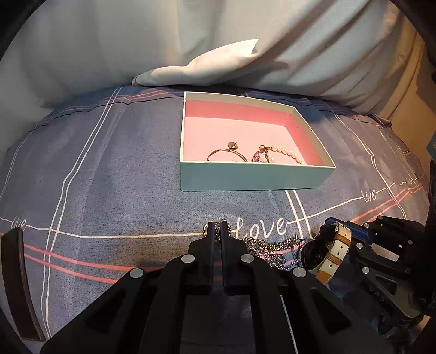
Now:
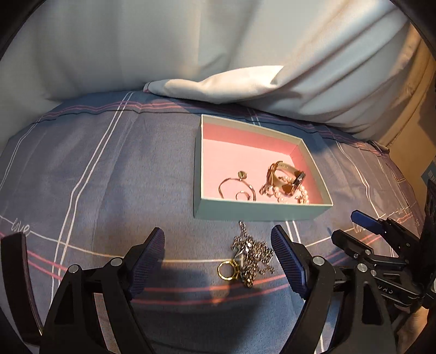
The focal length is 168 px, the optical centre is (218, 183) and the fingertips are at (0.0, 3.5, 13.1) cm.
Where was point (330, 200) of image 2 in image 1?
[332, 162]
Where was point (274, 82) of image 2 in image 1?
[255, 51]
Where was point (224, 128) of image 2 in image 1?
[210, 103]
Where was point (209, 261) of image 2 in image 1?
[197, 234]
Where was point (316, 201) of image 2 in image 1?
[316, 163]
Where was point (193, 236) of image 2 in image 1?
[179, 209]
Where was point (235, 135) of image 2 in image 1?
[222, 109]
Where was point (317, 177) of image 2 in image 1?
[315, 143]
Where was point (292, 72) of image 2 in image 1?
[271, 37]
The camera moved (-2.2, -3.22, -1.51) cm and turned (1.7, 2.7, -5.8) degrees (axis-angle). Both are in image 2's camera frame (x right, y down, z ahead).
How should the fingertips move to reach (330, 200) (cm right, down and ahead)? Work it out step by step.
Same point in image 1: (332, 162)
Lens distortion: too large to triangulate
Depth ~ 21.0 cm
Right of the camera ~ 16.9 cm
Down from the camera ~ 2.5 cm
From the fingertips = (right, down, depth) - fingertips = (16.9, 2.5, 21.0) - (0.0, 3.5, 13.1) = (16.9, -1.0, 7.9) cm
Between the fingers? no
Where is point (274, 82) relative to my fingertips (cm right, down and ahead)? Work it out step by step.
Same point in image 1: (255, 51)
Lens distortion: too large to triangulate
Depth ~ 21.5 cm
Right of the camera ~ 8.7 cm
Down from the camera ~ -15.6 cm
From the fingertips = (right, down, depth) - fingertips = (8.7, -15.6, 21.5) - (0.0, 3.5, 13.1) = (8.7, -19.1, 8.4) cm
Between the fingers? no
